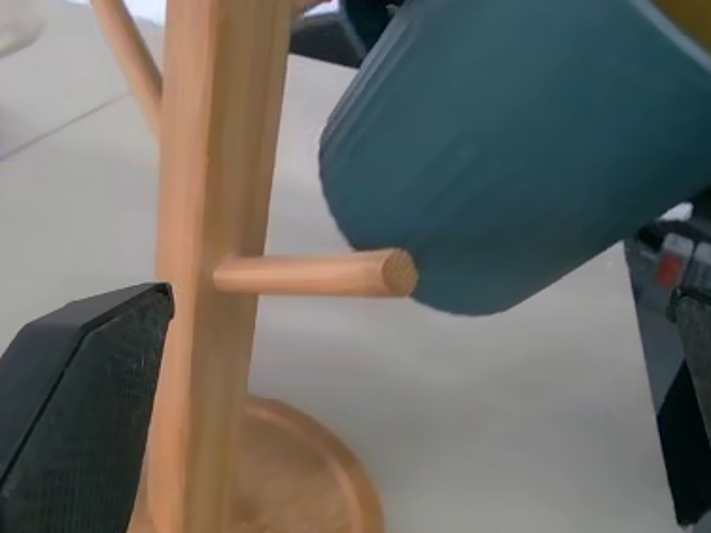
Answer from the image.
what is the distance from camera to the spot at 611,337 minus the distance to the spot at 554,108
Measure in centimeters. No need to be exact.
Answer: Around 27 cm, I think.
How far is the spot at 65,412 from where the picture was taken (centimeters)? No need to be exact.
Answer: Close to 7 cm.
I'd like to know the distance between the spot at 38,367 and the spot at 318,526. Measure in centimeters. No need to be exact.
Answer: That's roughly 20 cm.
What is the depth value of the spot at 609,131 (centimeters)? No need to be exact.
Answer: It's roughly 14 cm from the lens.
Which object has the greater depth, the spot at 318,526 or the spot at 38,367?
Answer: The spot at 318,526 is the more distant one.
How far is the spot at 416,210 from me, looking through this camera (centimeters)? No need to be exact.
Answer: 17 cm, roughly.
How far is it from the spot at 611,337 over to the spot at 65,412 (centimeters)? No need to be exact.
Answer: They're about 38 cm apart.
